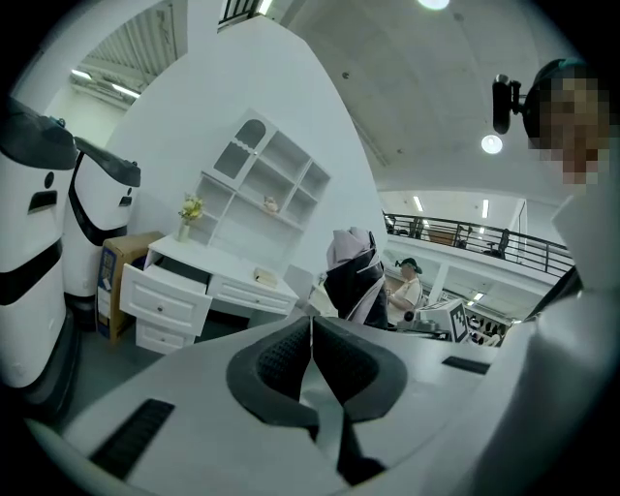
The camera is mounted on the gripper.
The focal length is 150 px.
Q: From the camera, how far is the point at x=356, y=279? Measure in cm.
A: The distance between the camera and the point at x=356, y=279 comes out to 16.5 cm.
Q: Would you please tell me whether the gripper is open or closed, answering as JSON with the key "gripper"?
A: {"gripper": "closed"}
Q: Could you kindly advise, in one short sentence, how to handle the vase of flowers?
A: Grip the vase gently by its body and keep it upright, taking care not to crush the flowers.
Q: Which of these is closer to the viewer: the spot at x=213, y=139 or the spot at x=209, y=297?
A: Of the spot at x=209, y=297 and the spot at x=213, y=139, the one nearer the lens is the spot at x=209, y=297.
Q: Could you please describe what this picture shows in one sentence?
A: A wide fisheye view from a gripper shows a bright indoor space with a white desk and hutch, large white and black machines on the left, and people on the right.
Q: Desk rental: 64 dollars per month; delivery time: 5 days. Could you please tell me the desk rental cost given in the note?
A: 64 dollars per month
